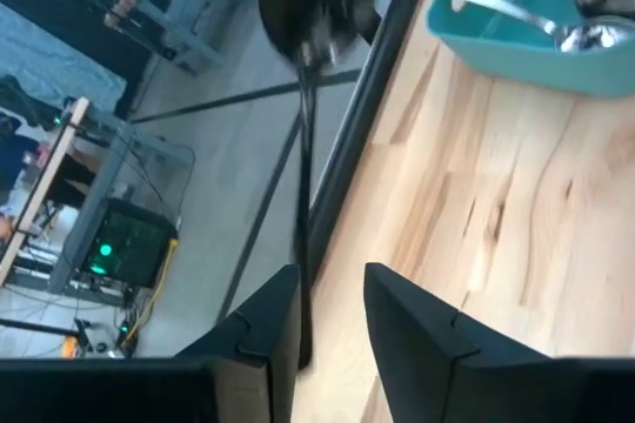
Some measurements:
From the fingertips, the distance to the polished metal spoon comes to 244 millimetres.
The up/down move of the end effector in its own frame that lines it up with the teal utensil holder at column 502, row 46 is 74 millimetres up.
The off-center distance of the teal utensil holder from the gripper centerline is 113 millimetres right.
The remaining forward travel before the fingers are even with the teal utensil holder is 159 millimetres.
